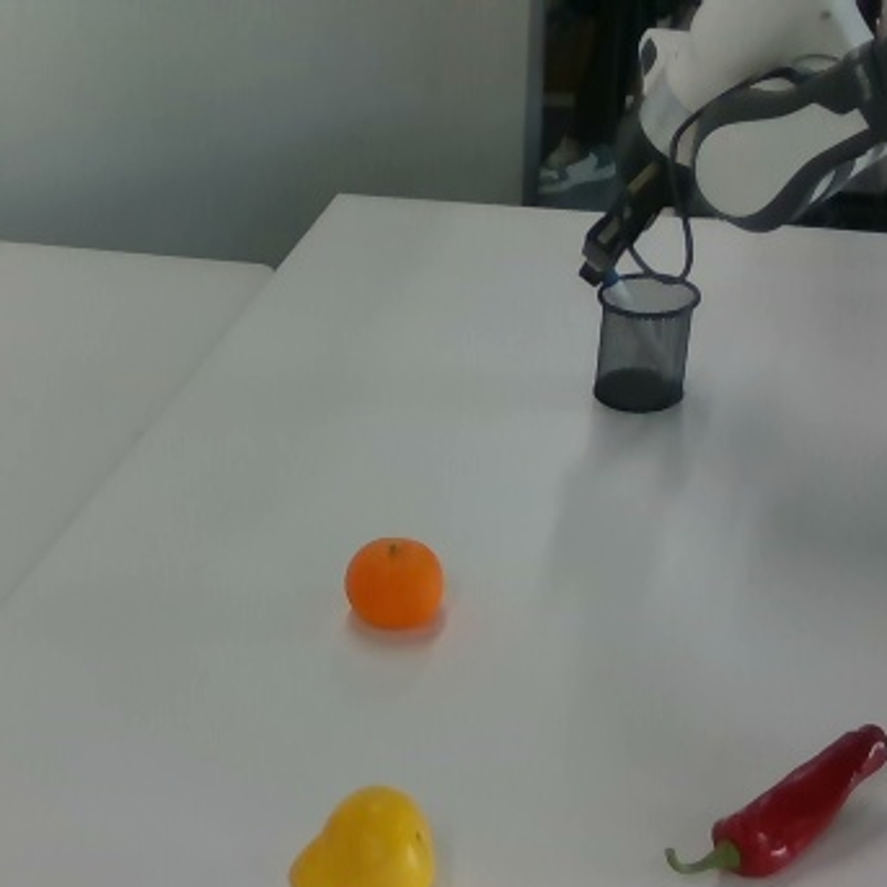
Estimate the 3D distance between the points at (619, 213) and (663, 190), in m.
0.047
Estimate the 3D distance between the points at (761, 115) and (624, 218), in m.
0.243
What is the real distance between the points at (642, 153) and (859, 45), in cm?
19.7
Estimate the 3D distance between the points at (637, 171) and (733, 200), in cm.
18.7
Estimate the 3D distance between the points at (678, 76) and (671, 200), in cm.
11.4
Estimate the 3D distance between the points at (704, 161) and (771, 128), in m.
0.057
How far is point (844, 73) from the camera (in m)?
1.040
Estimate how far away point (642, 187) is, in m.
1.304
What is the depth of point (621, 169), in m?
1.317
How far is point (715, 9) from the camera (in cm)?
116.5
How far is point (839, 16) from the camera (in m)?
1.125
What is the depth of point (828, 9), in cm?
112.2
